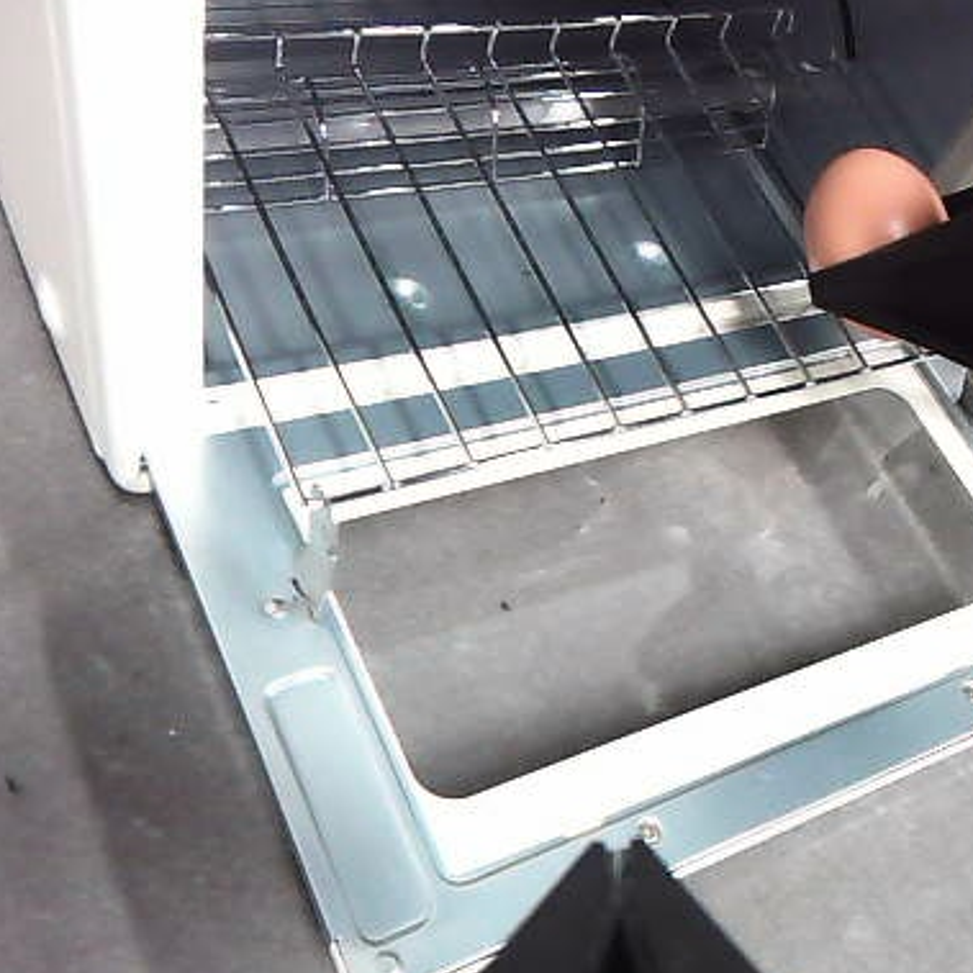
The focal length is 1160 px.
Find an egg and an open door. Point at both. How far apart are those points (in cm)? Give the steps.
Egg: at (874, 206), depth ≈ 37.3 cm
Open door: at (679, 794), depth ≈ 34.6 cm
Offset in the image plane ≈ 19.4 cm
Depth offset = 37.3 - 34.6 = 2.7 cm
Total distance = √(offset in the image plane² + depth offset²) = √(19.4² + 2.7²) = 19.6 cm
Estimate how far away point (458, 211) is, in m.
0.437
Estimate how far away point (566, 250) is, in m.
0.443
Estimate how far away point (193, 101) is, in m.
0.226
